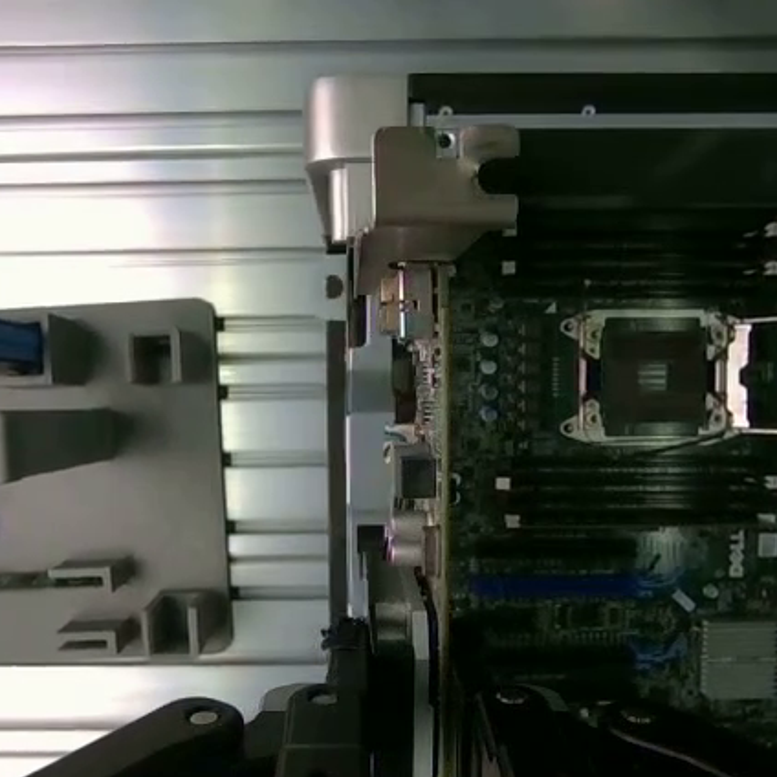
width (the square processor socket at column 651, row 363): 3.1 inches
